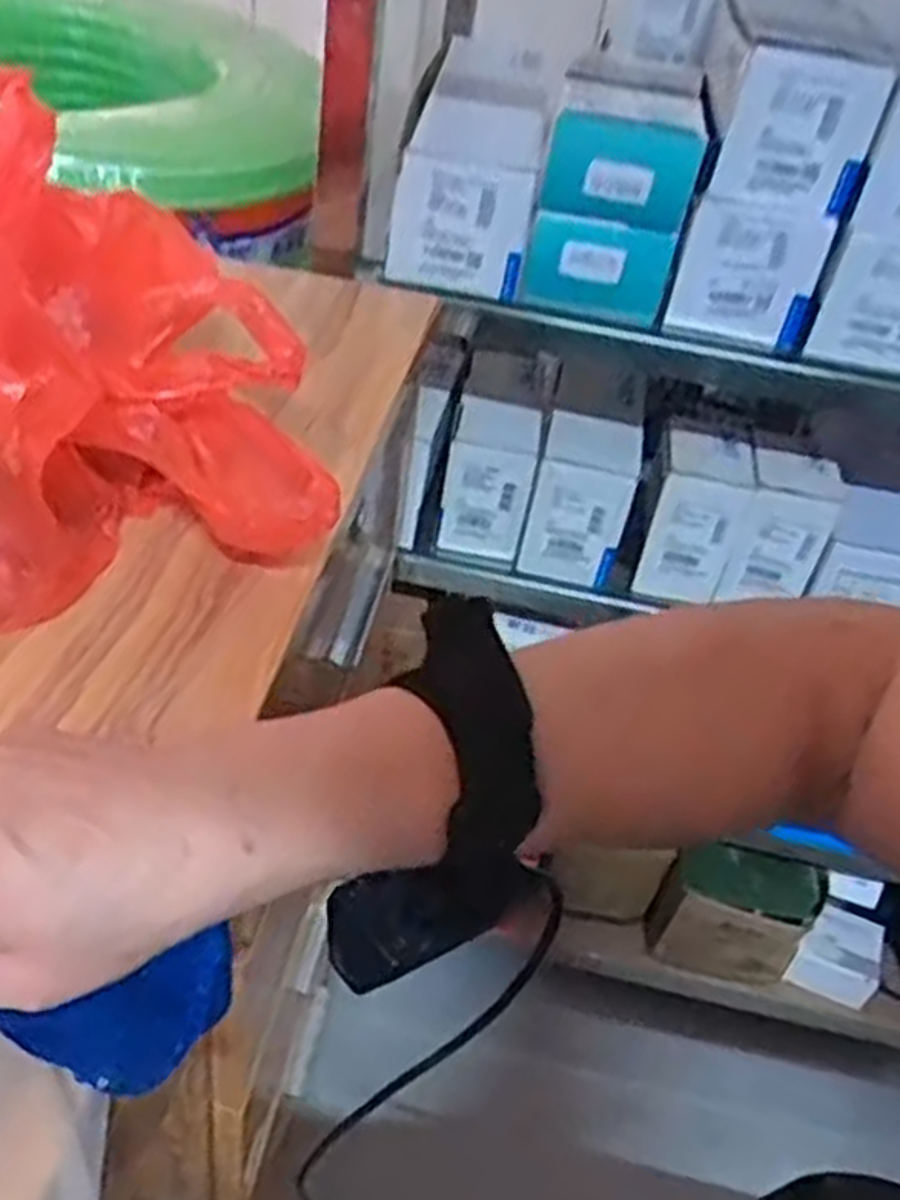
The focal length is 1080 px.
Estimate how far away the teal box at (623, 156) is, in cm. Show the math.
Edge pixels: (640, 62), (609, 220)
Actual span ≈ 10.3 cm
Span in the image = √((640 − 609)² + (220 − 62)²) = 161 px
Depth = focal length × actual span ÷ span in the image = 1080 × 10.3 ÷ 161 = 69.1 cm
